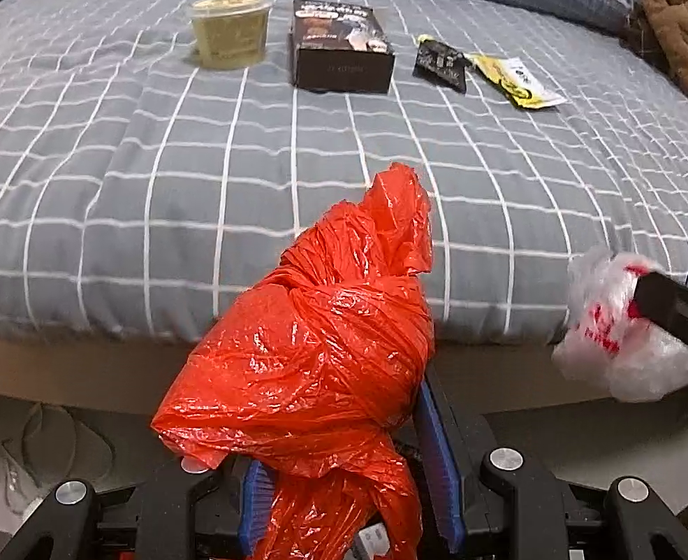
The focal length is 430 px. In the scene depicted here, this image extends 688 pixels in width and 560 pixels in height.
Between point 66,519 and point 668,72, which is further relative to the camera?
point 668,72

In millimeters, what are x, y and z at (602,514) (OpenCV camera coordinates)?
(49, 45, 62)

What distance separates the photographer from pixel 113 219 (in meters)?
0.247

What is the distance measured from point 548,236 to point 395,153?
12.9 cm

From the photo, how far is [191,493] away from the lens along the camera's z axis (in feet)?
0.224

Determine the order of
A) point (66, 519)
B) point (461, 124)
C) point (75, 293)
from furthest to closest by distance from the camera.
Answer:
point (461, 124) > point (75, 293) > point (66, 519)

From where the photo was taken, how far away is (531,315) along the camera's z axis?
28.3 cm

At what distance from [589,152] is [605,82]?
0.327 meters

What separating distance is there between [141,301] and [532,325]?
266mm

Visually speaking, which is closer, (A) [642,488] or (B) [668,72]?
(A) [642,488]

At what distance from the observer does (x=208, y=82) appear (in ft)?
1.146

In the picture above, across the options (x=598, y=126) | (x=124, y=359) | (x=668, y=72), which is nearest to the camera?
(x=124, y=359)

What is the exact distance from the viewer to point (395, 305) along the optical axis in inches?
4.25

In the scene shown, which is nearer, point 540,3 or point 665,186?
point 665,186

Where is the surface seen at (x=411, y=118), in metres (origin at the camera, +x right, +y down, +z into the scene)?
(0.059, -0.143, 0.360)

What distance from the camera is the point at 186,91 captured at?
1.099 feet

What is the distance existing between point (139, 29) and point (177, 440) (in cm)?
54.6

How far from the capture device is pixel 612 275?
146mm

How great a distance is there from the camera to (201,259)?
251 millimetres

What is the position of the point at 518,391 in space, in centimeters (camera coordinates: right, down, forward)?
(19.0, 12.2, 43.0)

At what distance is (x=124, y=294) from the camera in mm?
248

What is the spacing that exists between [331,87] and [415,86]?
92 mm

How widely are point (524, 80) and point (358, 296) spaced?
48.2 centimetres
